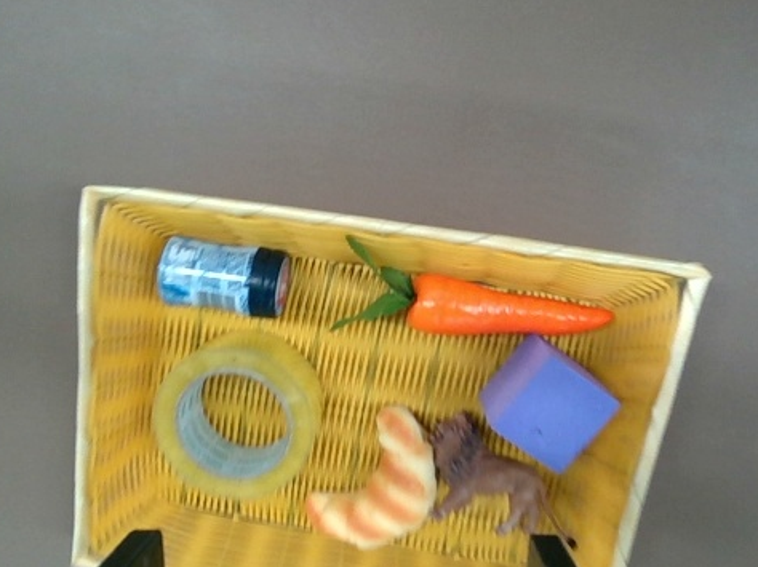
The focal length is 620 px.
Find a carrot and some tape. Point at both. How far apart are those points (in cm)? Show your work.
Carrot: at (440, 304), depth ≈ 41.3 cm
Tape: at (223, 468), depth ≈ 44.1 cm
Difference across the image ≈ 19.2 cm
Depth difference = 44.1 - 41.3 = 2.8 cm
Distance = sqrt(difference across the image^2 + depth difference^2) = sqrt(19.2^2 + 2.8^2) = 19.4 cm
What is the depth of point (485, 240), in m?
0.368
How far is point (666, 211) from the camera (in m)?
0.428
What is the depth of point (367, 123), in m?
0.425
